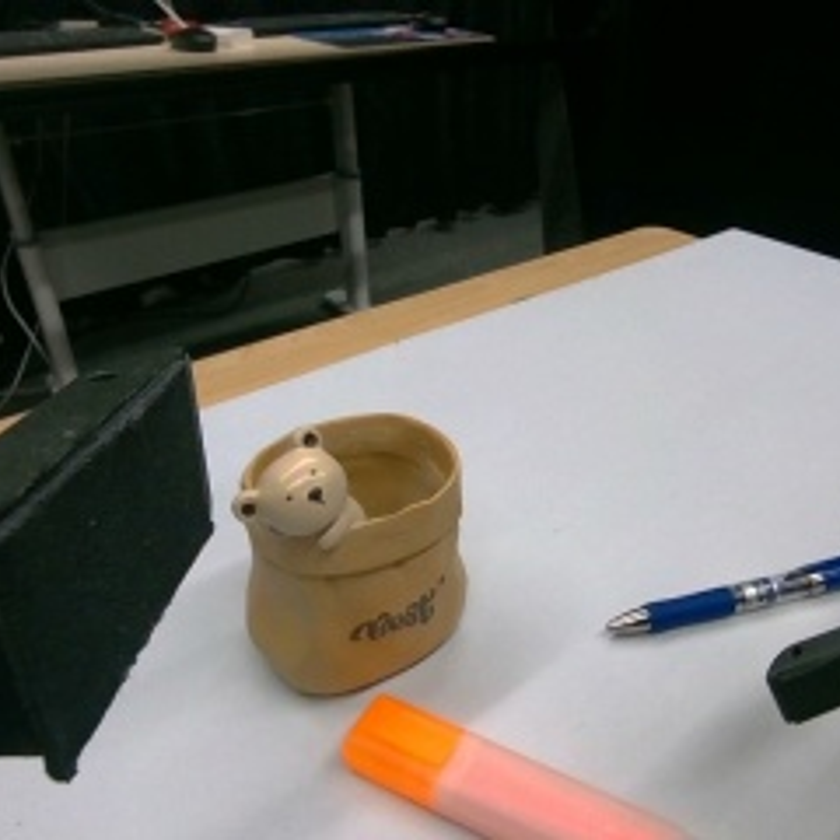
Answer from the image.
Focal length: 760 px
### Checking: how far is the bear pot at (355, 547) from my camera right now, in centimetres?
24.9 cm

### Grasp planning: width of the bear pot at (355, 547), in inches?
2.8 in

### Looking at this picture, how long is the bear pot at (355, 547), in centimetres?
10.3 cm

